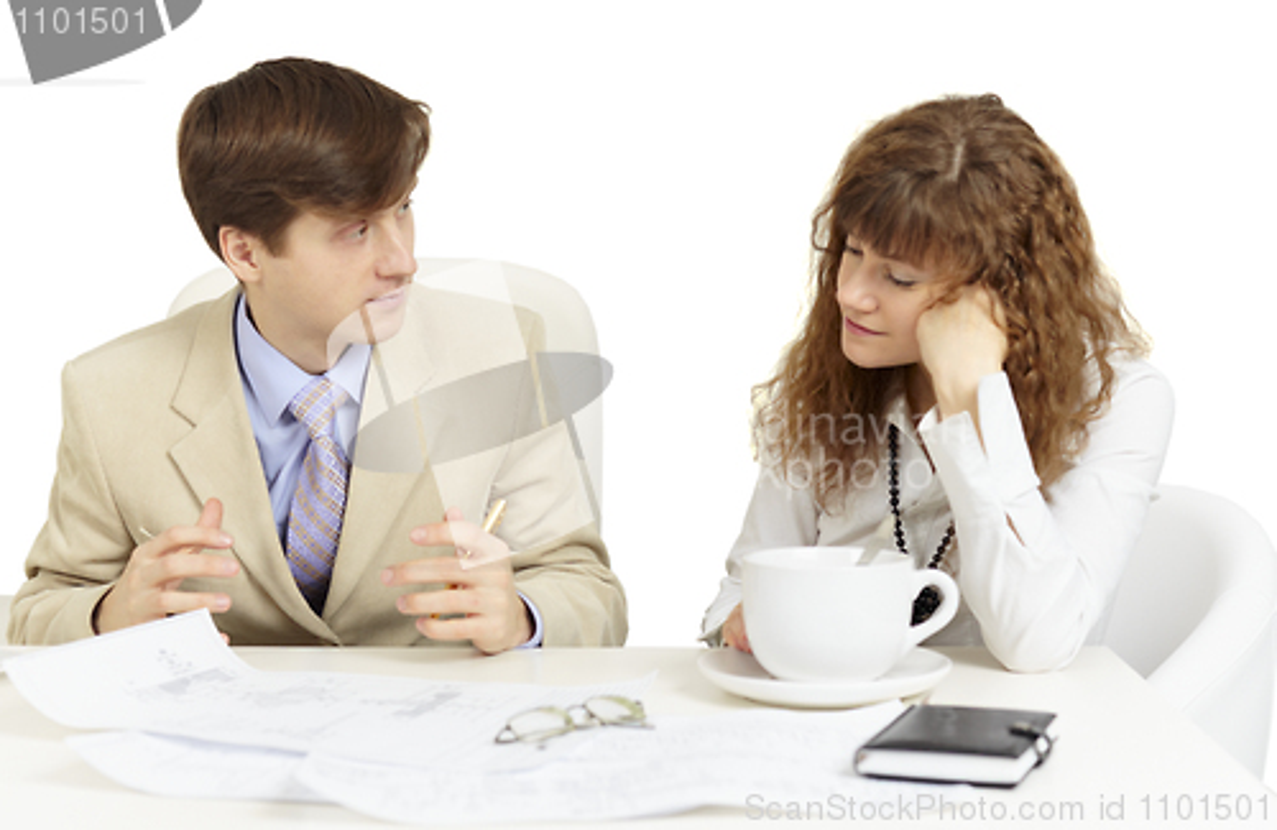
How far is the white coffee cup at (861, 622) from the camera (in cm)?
98.8
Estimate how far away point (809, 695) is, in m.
0.992
